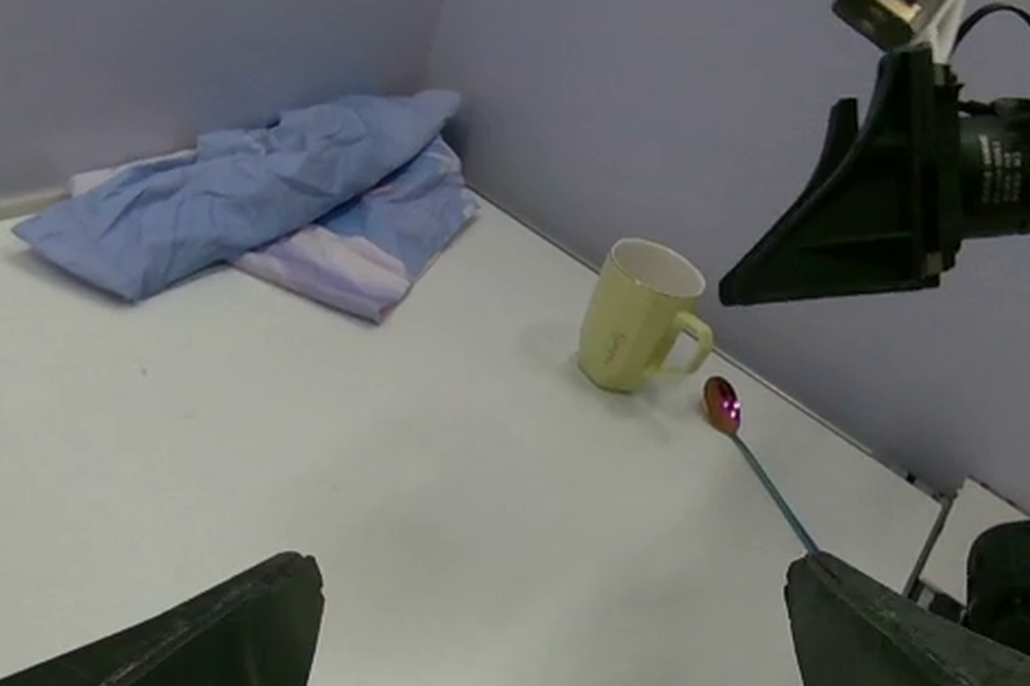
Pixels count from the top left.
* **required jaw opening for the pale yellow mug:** 0.108 meters
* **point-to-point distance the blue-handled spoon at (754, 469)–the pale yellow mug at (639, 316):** 0.166 meters
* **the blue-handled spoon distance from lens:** 0.729 meters
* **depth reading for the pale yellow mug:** 0.678 meters
